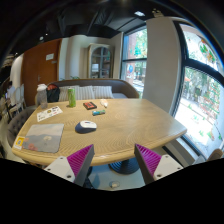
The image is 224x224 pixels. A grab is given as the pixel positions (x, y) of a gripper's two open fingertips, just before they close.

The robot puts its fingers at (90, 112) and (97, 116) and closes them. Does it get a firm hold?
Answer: Yes

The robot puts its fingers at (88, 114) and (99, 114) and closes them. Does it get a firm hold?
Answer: No

